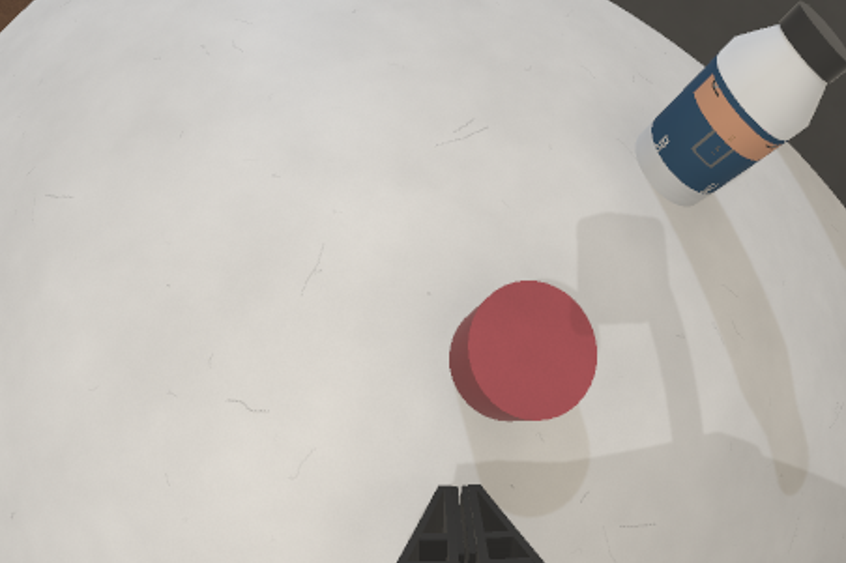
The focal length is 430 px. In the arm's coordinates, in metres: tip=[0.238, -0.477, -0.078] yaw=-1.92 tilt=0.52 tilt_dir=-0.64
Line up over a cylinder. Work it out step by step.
Cylinder: at (525, 354)
Going straight down, the gripper lands at: (451, 501)
Gap right in the image ≈ 0.016 m
Gap up in the image ≈ 0.046 m
Image right, in the arm's axes = (cos(yaw), sin(yaw)) = (cos(-1.92), sin(-1.92)) = (-0.342, -0.940)
Image up, in the arm's axes = (-sin(yaw), cos(yaw)) = (0.940, -0.342)
Move = gap right × image right + gap up × image up = 0.016 × (-0.342, -0.940) + 0.046 × (0.940, -0.342) = (0.038, -0.031) m
Target = tip + move = (0.238, -0.477) + (0.038, -0.031) = (0.276, -0.508) m
Length of the move = √(0.038² + (-0.031)²) = 0.049 m
Lined up already (within 0.02 m)? 0.049 ≥ 0.02, so no
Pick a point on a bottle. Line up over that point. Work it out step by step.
Bottle: at (742, 107)
Going straight down, the gripper lands at: (451, 501)
Gap right in the image ≈ 0.100 m
Gap up in the image ≈ 0.132 m
Image right, in the arm's axes = (cos(yaw), sin(yaw)) = (cos(-1.92), sin(-1.92)) = (-0.342, -0.940)
Image up, in the arm's axes = (-sin(yaw), cos(yaw)) = (0.940, -0.342)
Move = gap right × image right + gap up × image up = 0.100 × (-0.342, -0.940) + 0.132 × (0.940, -0.342) = (0.090, -0.139) m
Target = tip + move = (0.238, -0.477) + (0.090, -0.139) = (0.328, -0.616) m
Length of the move = √(0.090² + (-0.139)²) = 0.166 m
Lined up already (within 0.02 m)? 0.166 ≥ 0.02, so no
